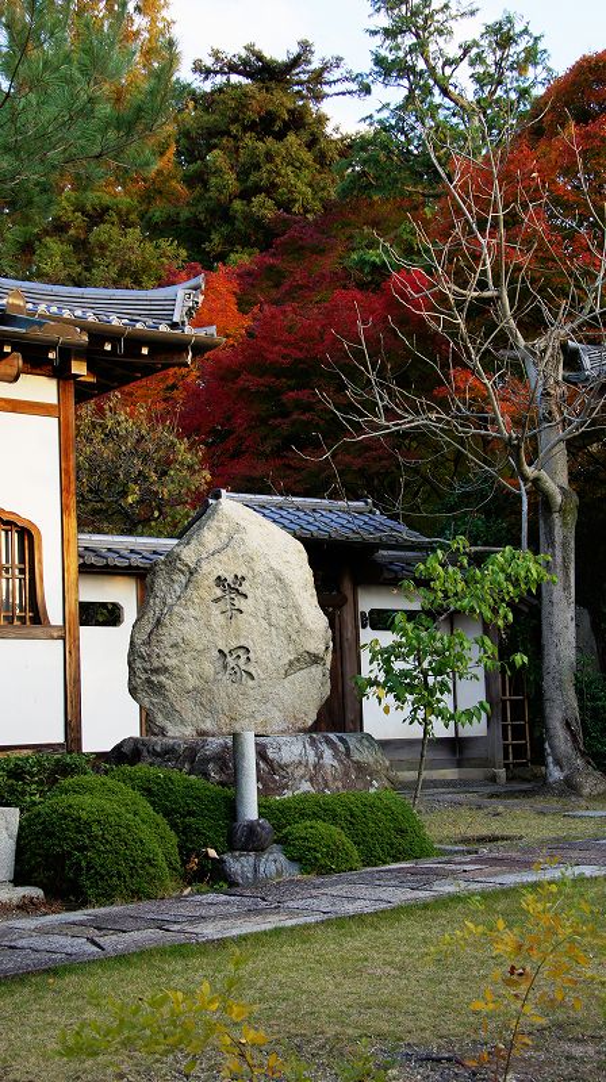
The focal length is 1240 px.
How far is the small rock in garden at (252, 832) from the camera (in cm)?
813.3
